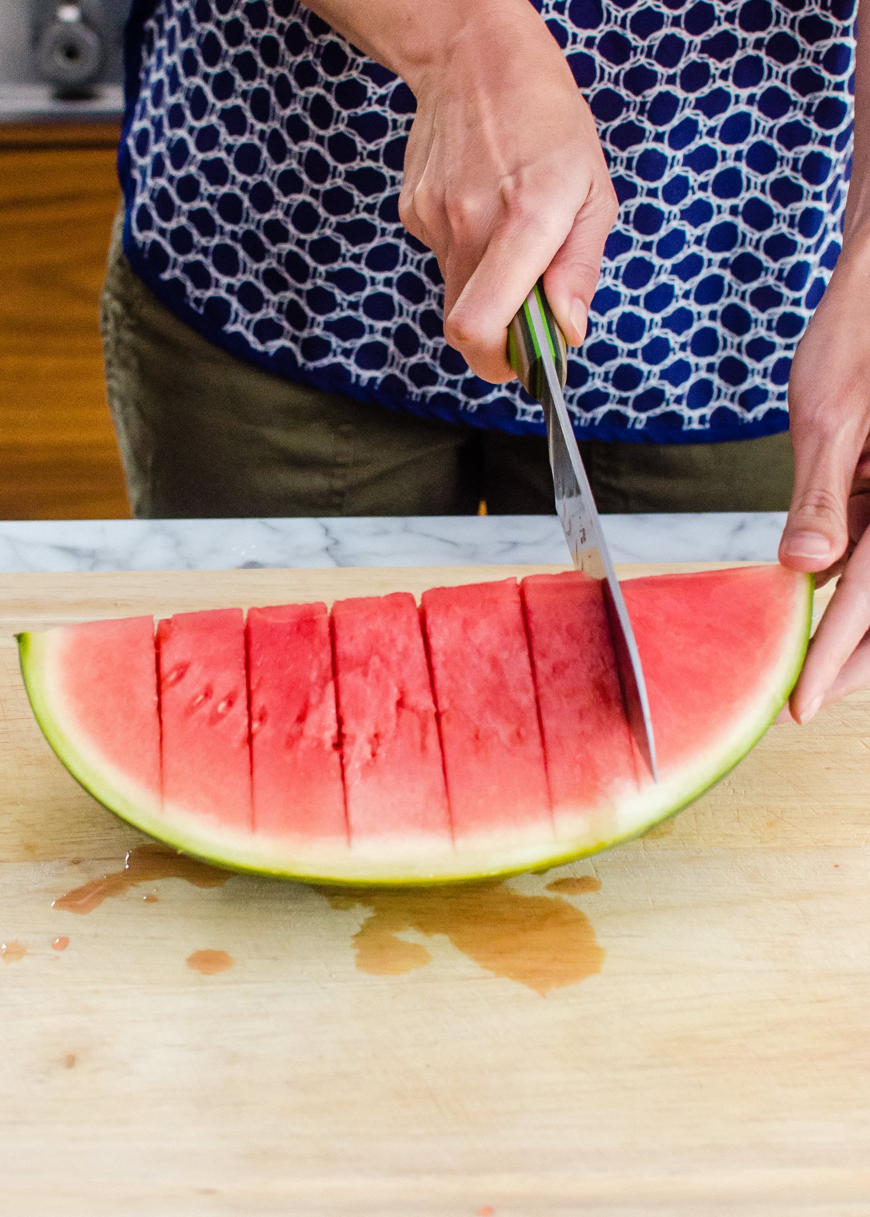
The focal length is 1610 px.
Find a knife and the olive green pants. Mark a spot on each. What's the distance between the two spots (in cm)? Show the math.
Knife: at (577, 498), depth: about 61.4 cm
Olive green pants: at (359, 443), depth: about 84.0 cm
Difference across the image: about 10.3 cm
Depth difference = 84.0 - 61.4 = 22.6 cm
Straight-line distance = sqrt(difference across the image^2 + depth difference^2) = sqrt(10.3^2 + 22.6^2) = 24.8 cm
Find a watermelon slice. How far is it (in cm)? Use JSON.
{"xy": [397, 736], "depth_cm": 60.5}
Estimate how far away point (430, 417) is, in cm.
82.3
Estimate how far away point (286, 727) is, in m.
0.605
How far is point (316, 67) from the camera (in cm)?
74.6
